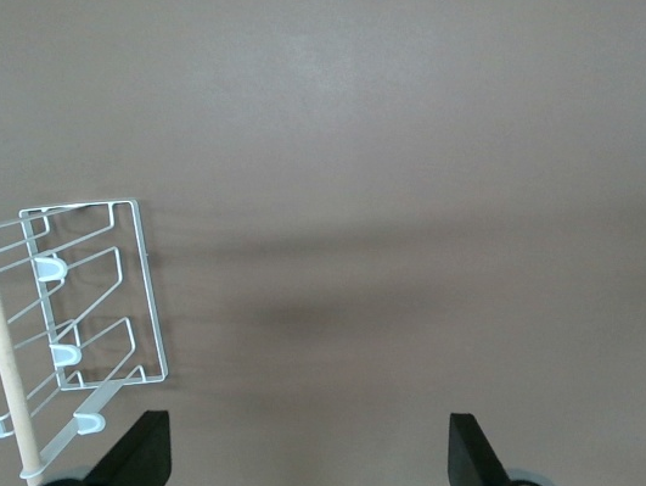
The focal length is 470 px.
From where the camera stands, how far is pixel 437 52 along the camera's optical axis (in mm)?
504

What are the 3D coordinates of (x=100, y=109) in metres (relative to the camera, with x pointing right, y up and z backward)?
(-0.244, 0.147, -0.525)

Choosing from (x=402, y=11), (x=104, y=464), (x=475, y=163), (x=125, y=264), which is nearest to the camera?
(x=104, y=464)

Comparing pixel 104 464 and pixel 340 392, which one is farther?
pixel 340 392

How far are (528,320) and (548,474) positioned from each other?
0.747 feet

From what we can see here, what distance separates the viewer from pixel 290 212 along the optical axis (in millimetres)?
547

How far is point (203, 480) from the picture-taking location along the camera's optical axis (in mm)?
633

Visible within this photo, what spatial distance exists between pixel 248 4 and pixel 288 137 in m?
0.143

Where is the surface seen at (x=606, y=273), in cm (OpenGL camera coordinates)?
(34.5, -3.7, -55.6)

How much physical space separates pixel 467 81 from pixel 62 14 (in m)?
0.438

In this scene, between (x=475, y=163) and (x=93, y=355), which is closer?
(x=475, y=163)

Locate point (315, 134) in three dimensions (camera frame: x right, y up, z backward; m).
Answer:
(-0.008, 0.121, -0.526)

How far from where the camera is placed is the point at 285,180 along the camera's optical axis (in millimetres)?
539

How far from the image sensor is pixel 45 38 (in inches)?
20.07

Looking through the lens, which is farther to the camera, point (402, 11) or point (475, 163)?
point (475, 163)

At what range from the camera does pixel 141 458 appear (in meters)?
0.131

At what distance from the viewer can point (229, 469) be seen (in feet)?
2.061

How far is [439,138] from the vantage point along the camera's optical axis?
524mm

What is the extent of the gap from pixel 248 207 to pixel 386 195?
6.24 inches

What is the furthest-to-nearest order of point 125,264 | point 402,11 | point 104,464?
1. point 125,264
2. point 402,11
3. point 104,464

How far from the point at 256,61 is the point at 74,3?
0.646ft

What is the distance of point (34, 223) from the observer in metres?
0.554

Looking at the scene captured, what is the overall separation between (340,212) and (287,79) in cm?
15.7
